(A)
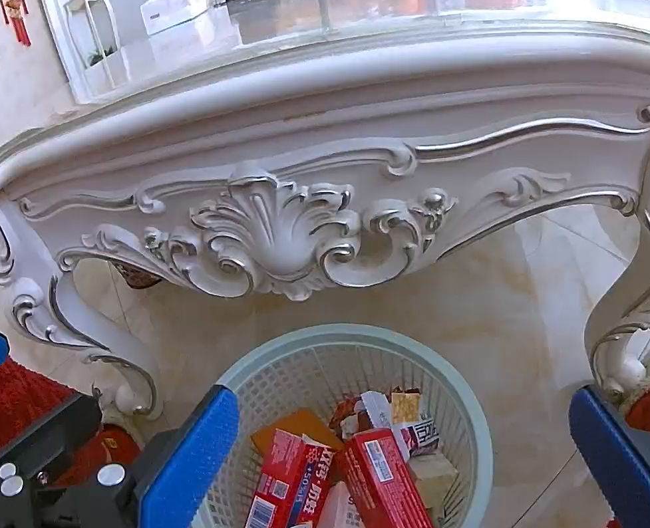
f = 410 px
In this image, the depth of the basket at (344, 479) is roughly 12 in.
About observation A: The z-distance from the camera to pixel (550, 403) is 19 in.
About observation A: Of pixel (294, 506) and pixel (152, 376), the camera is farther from pixel (152, 376).
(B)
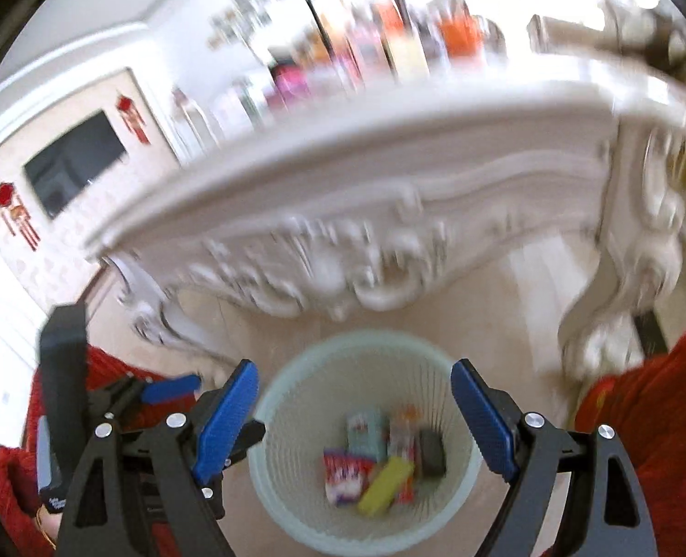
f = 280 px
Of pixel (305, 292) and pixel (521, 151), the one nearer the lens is pixel (521, 151).
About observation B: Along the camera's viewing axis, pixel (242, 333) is 30 in out.
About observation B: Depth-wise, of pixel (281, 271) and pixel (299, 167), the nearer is pixel (299, 167).
